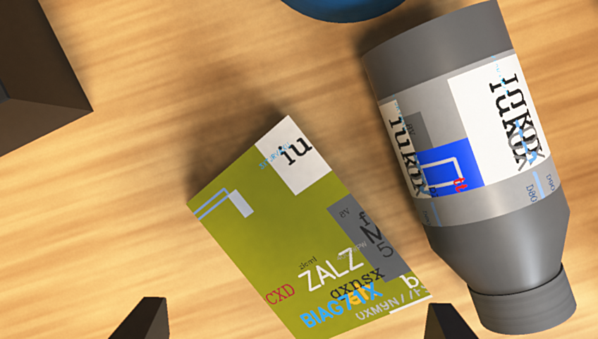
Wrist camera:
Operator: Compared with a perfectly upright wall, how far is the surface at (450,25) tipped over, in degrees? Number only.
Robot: 87
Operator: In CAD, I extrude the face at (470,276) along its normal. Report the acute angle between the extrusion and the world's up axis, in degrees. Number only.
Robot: 65
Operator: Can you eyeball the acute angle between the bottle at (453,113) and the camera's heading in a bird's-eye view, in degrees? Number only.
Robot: 16
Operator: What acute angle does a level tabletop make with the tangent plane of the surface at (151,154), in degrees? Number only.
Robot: 0
